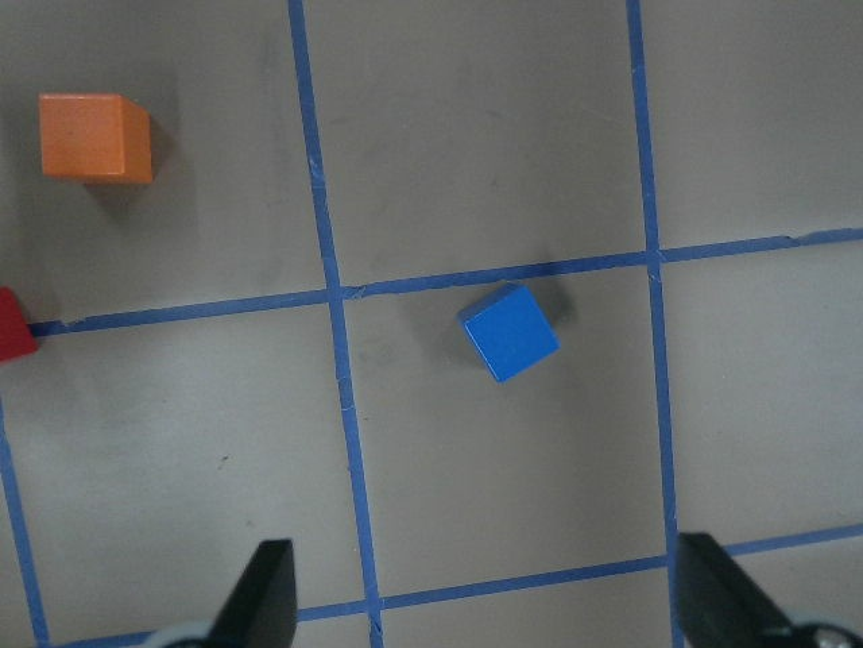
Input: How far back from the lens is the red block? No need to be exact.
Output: The depth is 417 mm.
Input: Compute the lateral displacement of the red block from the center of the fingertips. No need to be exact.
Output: 291 mm left, more or less.
